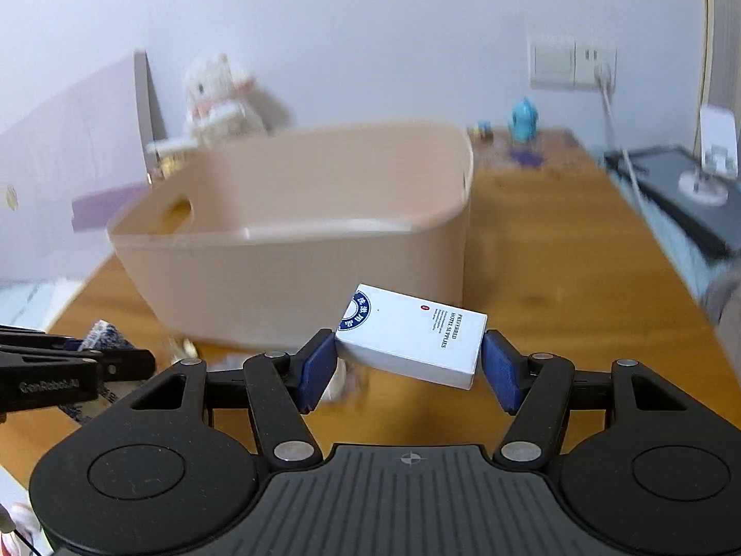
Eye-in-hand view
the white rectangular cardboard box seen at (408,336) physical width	1.2 in
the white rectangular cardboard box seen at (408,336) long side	2.1 in
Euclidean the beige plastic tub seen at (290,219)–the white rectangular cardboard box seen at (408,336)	13.1 in
